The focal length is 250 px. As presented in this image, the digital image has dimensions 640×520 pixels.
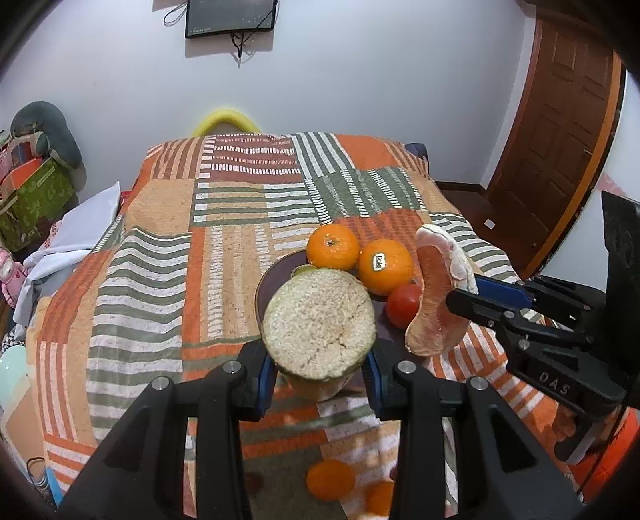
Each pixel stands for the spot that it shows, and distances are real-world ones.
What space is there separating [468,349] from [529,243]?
1944 mm

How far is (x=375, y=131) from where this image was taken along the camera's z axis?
4.241ft

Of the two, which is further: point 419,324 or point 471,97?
point 471,97

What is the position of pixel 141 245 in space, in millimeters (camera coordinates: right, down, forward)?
(-237, -17, 260)

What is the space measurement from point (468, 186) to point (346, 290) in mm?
2274

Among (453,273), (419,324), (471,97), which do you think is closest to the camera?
(453,273)

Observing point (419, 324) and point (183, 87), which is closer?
point (419, 324)

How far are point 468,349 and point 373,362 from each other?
0.773ft

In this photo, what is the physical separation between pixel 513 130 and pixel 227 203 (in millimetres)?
2174

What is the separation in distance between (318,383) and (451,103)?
1.80 metres

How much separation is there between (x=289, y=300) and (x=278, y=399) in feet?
0.47

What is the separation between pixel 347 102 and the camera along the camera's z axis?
1127 millimetres

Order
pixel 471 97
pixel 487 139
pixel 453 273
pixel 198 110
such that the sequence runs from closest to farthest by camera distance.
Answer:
pixel 453 273
pixel 198 110
pixel 471 97
pixel 487 139

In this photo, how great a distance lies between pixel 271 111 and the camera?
1.06 m

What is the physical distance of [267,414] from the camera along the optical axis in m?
0.17

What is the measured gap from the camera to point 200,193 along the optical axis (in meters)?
0.36

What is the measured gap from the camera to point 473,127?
140.2 centimetres

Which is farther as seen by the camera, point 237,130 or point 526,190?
point 526,190

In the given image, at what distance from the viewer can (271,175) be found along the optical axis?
0.44 meters

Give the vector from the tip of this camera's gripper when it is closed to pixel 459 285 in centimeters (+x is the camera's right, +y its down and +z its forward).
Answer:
(9.4, -1.6, 1.6)

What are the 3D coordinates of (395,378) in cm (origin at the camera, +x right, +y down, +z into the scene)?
(2.5, 4.1, 7.4)

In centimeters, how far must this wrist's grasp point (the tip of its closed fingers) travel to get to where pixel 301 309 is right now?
4.2

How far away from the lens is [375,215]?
39.9cm

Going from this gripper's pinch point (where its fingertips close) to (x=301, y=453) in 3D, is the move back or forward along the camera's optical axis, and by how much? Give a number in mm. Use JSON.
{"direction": "forward", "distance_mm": 23}

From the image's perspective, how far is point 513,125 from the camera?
1.31 metres

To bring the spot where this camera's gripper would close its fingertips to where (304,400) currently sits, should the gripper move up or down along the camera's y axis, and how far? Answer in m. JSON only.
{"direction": "down", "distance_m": 0.089}

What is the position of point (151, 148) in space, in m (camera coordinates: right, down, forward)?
(-0.427, -0.275, 0.464)
